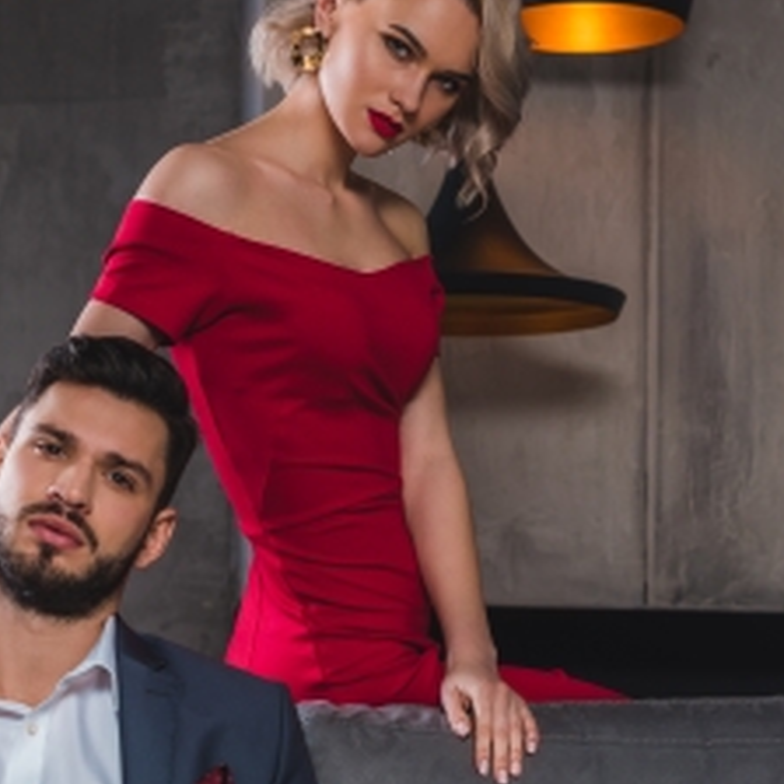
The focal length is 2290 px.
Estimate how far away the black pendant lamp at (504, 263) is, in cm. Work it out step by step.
Edges: (445, 173), (615, 320)
Actual size ≈ 38.8 cm
Apparent size = √((615 − 445)² + (320 − 173)²) = 225 px
Distance from the camera = focal length × actual size ÷ apparent size = 2290 × 38.8 ÷ 225 = 394.9 cm
